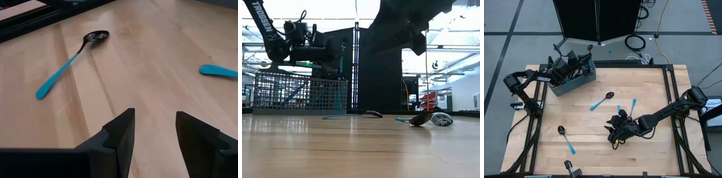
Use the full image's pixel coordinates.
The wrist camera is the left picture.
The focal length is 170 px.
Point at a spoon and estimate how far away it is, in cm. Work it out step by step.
Pixel: (69, 63)
Endpoints: (35, 94), (102, 30)
Apparent size = √((102 − 35)² + (94 − 30)²) = 93 px
Real size ≈ 18.5 cm
Distance from the camera = focal length × real size / apparent size = 170 × 18.5 / 93 = 33.8 cm
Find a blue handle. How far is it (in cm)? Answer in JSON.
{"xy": [234, 74], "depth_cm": 26.1}
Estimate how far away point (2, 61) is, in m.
0.378
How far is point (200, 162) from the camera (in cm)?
7.1
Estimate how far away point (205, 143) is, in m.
0.065
